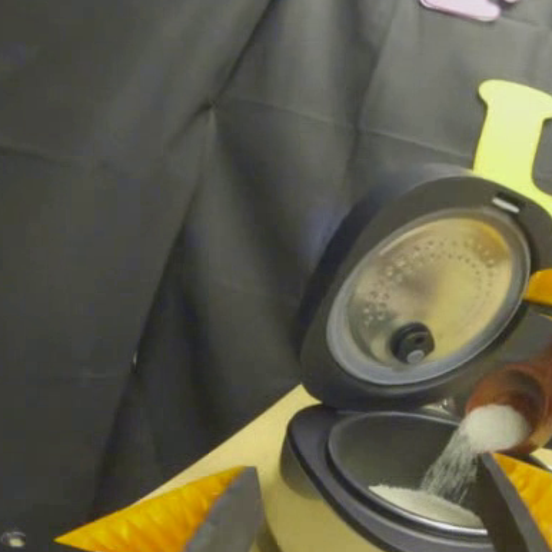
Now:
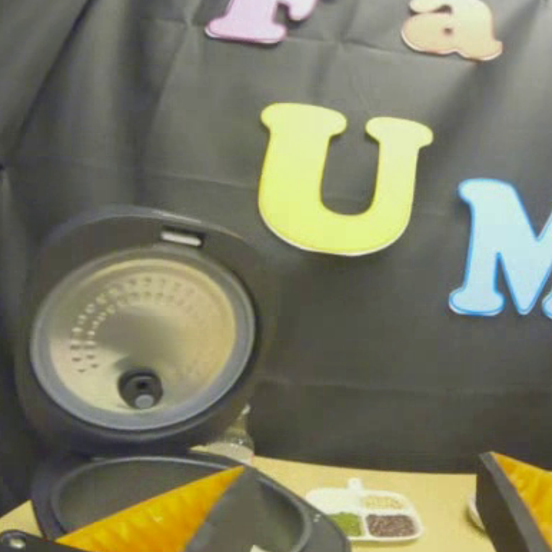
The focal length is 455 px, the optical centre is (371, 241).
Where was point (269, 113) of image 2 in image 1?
[487, 89]
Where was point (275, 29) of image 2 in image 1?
[489, 8]
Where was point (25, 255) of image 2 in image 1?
[233, 196]
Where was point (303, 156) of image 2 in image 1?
[518, 135]
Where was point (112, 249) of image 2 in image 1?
[445, 206]
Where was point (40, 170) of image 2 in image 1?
[250, 117]
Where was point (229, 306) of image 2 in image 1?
[513, 274]
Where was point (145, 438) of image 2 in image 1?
[394, 393]
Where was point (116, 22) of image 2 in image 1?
out of view
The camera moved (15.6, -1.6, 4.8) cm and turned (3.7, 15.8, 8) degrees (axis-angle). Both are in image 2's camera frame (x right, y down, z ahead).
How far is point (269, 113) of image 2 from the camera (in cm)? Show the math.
In image 1: (487, 89)
Lens distortion: too large to triangulate
Depth by eye ≈ 87.9 cm
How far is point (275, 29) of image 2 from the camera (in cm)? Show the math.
In image 1: (489, 8)
Lens distortion: too large to triangulate
Depth by eye ≈ 93.2 cm
